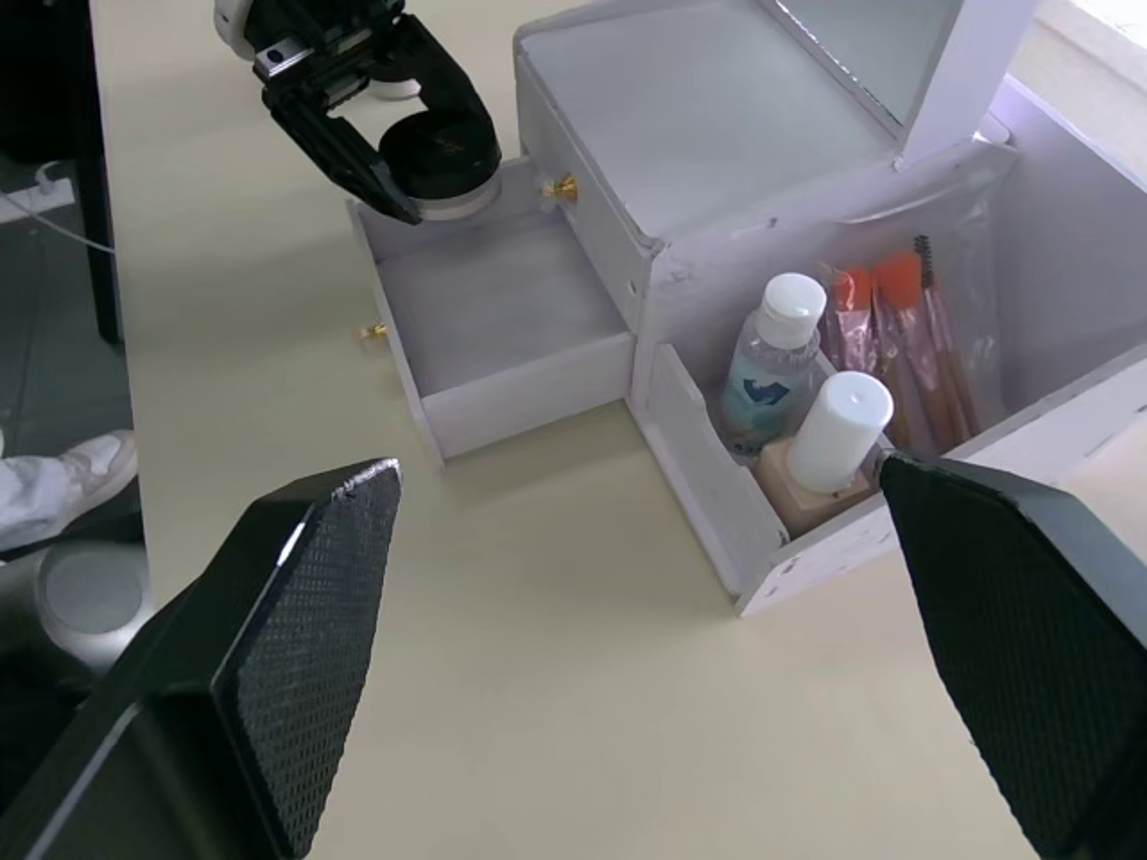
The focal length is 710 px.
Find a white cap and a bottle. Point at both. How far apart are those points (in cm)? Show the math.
White cap: at (850, 412), depth ~ 24.3 cm
Bottle: at (778, 344), depth ~ 28.3 cm
Gap across the image ~ 3.1 cm
Depth gap = 28.3 - 24.3 = 4.0 cm
Total distance = sqrt(gap across the image**2 + depth gap**2) = sqrt(3.1**2 + 4.0**2) = 5.1 cm
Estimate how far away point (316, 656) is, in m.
0.072
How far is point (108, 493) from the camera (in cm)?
107.7
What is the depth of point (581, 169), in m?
0.322
